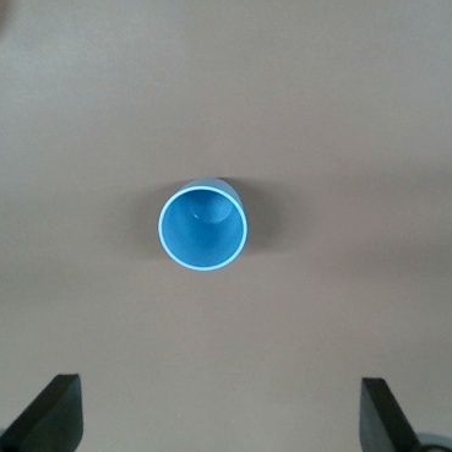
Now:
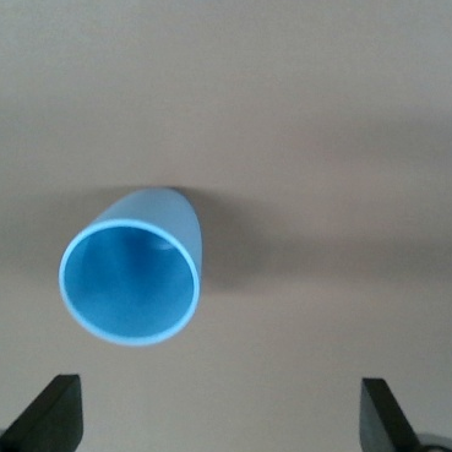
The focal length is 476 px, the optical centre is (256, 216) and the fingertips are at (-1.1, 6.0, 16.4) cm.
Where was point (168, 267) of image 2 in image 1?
[225, 222]
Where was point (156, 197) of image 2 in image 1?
[213, 180]
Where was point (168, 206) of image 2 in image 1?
[223, 183]
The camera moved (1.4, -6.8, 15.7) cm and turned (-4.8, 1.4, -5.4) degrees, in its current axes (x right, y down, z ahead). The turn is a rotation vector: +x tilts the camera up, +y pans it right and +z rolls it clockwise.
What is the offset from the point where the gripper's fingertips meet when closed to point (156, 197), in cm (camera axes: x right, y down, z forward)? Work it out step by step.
In image 1: (213, 180)
Lens distortion: small
Corrected for the turn = (213, 180) rotated by (4.8, -1.4, 5.4) degrees = (206, 135)
Shift in y = 135 - 197 = -62 px
Pixels from centre = 135 - 216 = -81 px
Depth = (focal length * move down - pixels from centre * move ahead) / shift = (476 * (-6.8) - (-81) * 15.7) / (-62) = (-3236.8 - (-1271.7)) / (-62) = -1965.1 / (-62) = 31.7 cm
Right of the camera = (x - centre x) * depth / focal length = (156 - 256) * 31.7 / 476 = -6.7 cm
Down from the camera = (y - centre y) * depth / focal length = (197 - 216) * 31.7 / 476 = -1.3 cm
Offset = (right, down, depth) - fingertips = (-6.7, -1.3, 31.7) - (-1.1, 6.0, 16.4) = (-5.6, -7.3, 15.3) cm
Between the fingers? no
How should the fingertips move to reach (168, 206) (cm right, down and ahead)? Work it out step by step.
In image 1: (223, 183)
Lens distortion: small
Corrected for the turn = (223, 183) rotated by (4.8, -1.4, 5.4) degrees = (216, 139)
Shift in y = 139 - 206 = -67 px
Pixels from centre = 139 - 216 = -77 px
Depth = (focal length * move down - pixels from centre * move ahead) / shift = (476 * (-6.8) - (-77) * 15.7) / (-67) = (-3236.8 - (-1208.9)) / (-67) = -2027.9 / (-67) = 30.3 cm
Right of the camera = (x - centre x) * depth / focal length = (168 - 256) * 30.3 / 476 = -5.6 cm
Down from the camera = (y - centre y) * depth / focal length = (206 - 216) * 30.3 / 476 = -0.6 cm
Offset = (right, down, depth) - fingertips = (-5.6, -0.6, 30.3) - (-1.1, 6.0, 16.4) = (-4.5, -6.6, 13.9) cm
Between the fingers? no
